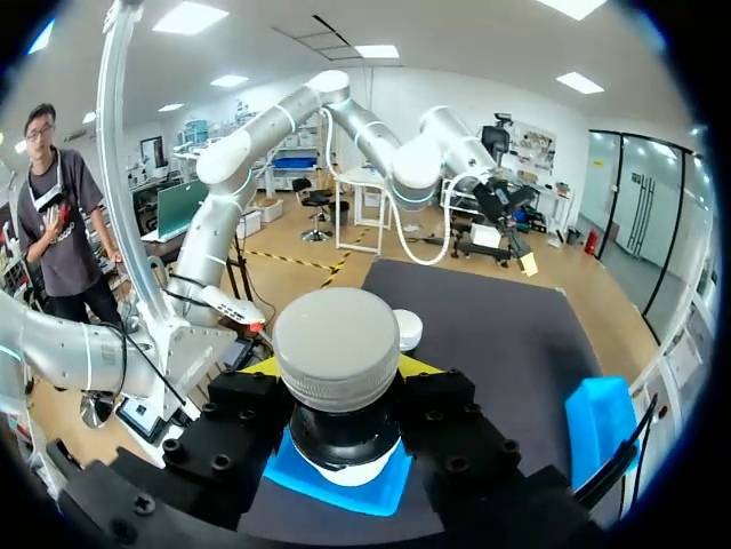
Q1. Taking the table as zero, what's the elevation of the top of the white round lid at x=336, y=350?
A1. Measured up from the table, the highest point of the white round lid at x=336, y=350 is at 0.31 metres.

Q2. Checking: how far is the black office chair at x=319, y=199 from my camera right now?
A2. From the viewpoint of this photo, the black office chair at x=319, y=199 is 2.56 metres away.

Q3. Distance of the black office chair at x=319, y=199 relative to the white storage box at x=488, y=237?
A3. The direct distance between the white storage box at x=488, y=237 and the black office chair at x=319, y=199 works out to 1.86 metres.

